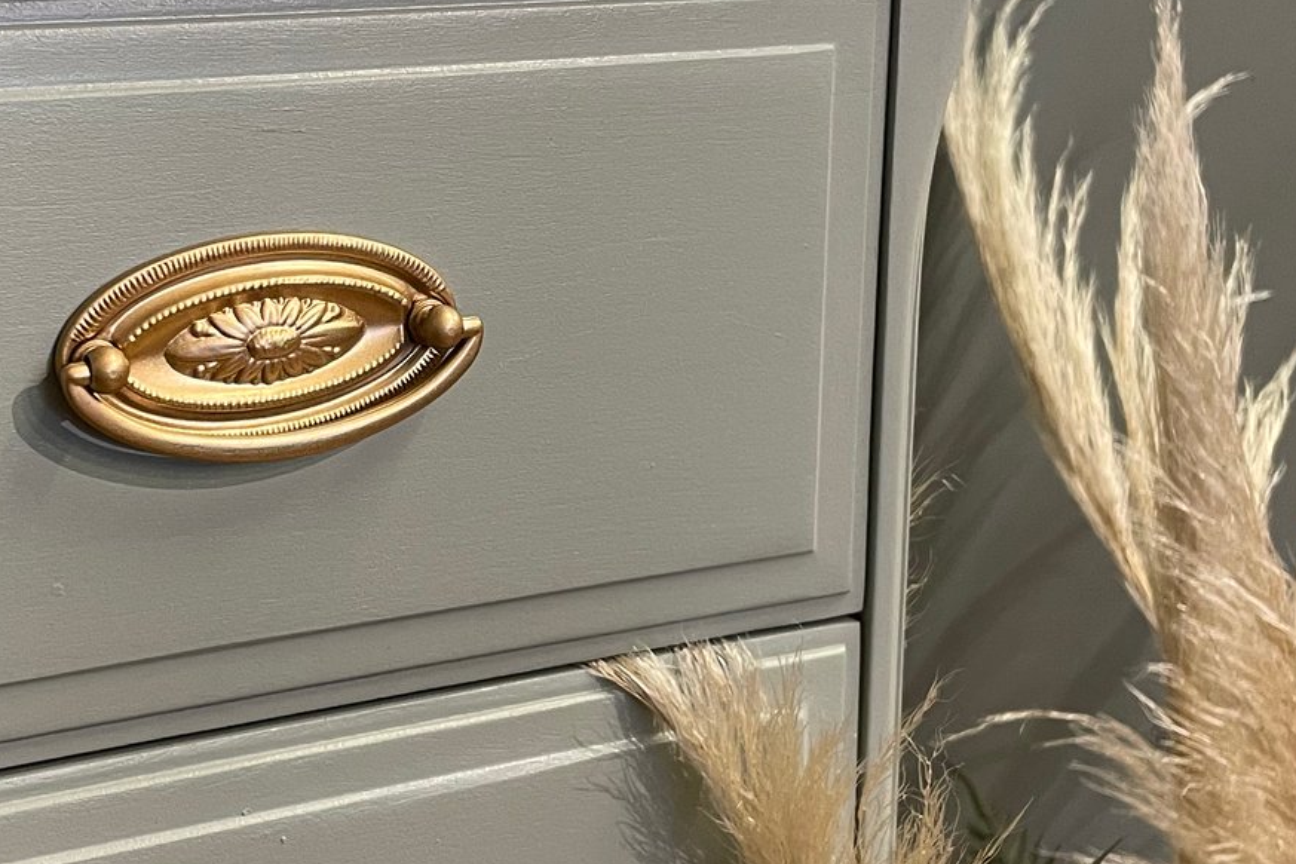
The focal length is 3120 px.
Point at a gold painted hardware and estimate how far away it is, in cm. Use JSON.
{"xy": [262, 346], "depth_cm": 64.8}
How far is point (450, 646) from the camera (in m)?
0.686
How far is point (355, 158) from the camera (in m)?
0.653
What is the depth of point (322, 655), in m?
0.673
